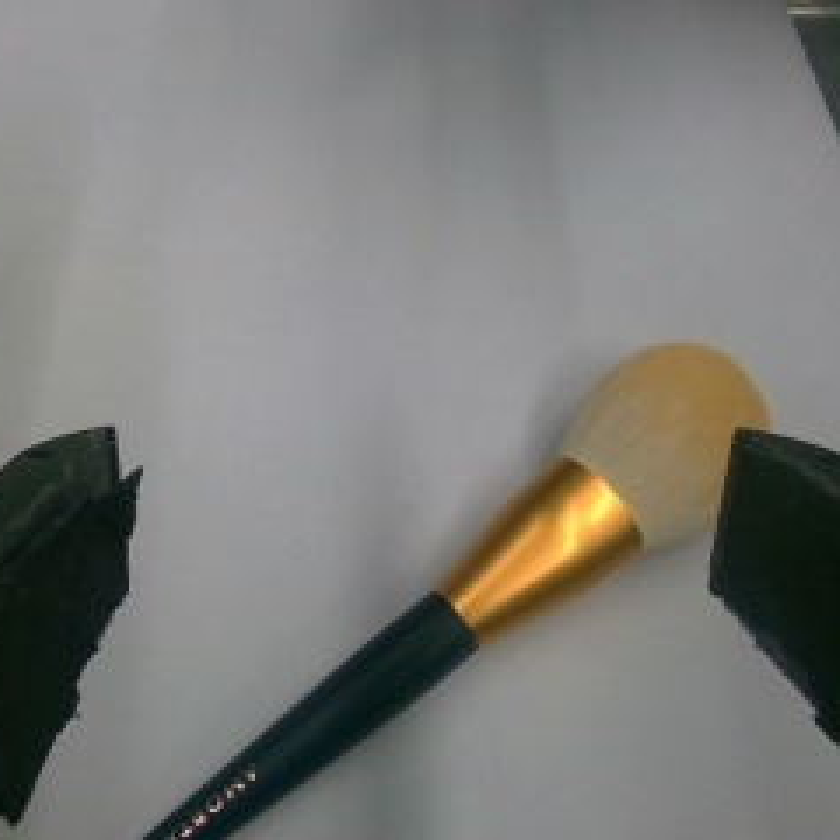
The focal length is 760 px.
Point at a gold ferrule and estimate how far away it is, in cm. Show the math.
Position in the image: (561, 533)
Opposite edges: (462, 614), (614, 495)
Size in the image = √((614 - 462)² + (614 - 495)²) = 193 px
Actual size ≈ 4.5 cm
Depth = focal length × actual size / size in the image = 760 × 4.5 / 193 = 17.7 cm
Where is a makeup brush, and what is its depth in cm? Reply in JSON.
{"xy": [624, 498], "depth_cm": 17.6}
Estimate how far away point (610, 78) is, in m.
0.266
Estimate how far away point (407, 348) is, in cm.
22.1
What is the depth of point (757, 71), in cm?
26.8
